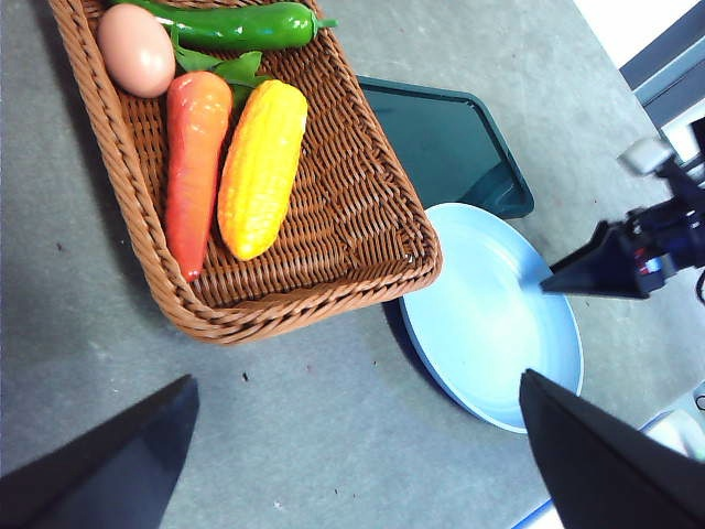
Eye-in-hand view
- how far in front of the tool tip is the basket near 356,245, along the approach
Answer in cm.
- 25 cm
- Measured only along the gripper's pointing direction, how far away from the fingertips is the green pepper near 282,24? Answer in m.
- 0.31 m
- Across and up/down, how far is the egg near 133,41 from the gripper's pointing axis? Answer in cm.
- left: 14 cm; up: 9 cm
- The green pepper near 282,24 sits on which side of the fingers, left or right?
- left
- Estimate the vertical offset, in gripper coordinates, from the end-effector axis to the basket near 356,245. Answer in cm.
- down: 5 cm
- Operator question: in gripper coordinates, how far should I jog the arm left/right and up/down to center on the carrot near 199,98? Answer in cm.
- left: 10 cm; up: 6 cm
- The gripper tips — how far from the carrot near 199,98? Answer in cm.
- 25 cm
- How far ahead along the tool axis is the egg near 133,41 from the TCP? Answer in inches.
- 9 in
